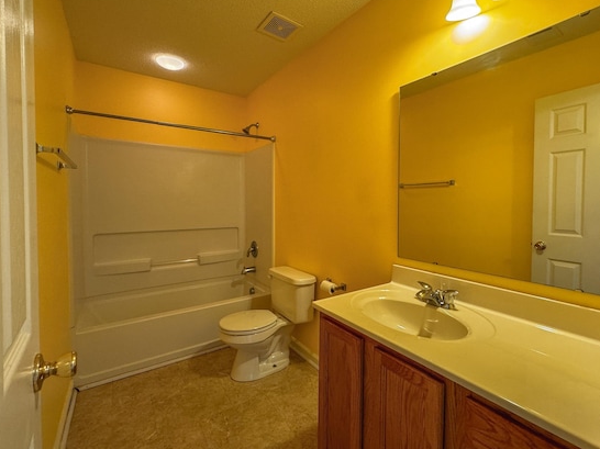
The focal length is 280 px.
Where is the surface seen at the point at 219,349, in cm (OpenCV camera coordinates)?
(-69, 108, 254)

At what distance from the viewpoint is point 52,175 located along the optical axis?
1.48 m

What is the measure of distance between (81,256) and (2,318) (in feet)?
8.40

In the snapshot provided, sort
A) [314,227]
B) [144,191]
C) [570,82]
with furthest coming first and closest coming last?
[144,191] → [314,227] → [570,82]

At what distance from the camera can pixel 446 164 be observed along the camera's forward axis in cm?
131

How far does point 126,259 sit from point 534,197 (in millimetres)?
3119

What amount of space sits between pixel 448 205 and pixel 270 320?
1470mm

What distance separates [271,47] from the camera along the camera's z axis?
214 centimetres

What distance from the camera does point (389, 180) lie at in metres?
1.56

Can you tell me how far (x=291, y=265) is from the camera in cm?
245

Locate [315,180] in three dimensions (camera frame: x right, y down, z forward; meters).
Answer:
(0.13, -0.34, 2.10)

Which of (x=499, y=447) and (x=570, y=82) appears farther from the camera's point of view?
(x=570, y=82)

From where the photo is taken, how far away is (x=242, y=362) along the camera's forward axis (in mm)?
2101

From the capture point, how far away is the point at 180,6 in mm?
1721

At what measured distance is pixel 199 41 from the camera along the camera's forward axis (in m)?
2.09

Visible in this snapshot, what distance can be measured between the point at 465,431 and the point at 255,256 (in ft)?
8.11

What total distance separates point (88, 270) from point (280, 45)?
2.51 meters

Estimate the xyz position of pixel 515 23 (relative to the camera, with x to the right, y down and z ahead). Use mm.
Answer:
(866, -806, 1030)

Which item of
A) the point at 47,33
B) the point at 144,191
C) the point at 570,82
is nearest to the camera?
the point at 570,82

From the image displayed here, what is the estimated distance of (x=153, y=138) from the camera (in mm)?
2850

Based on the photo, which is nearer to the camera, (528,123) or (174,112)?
(528,123)

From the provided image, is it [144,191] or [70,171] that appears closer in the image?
[70,171]

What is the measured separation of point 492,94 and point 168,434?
2367 mm
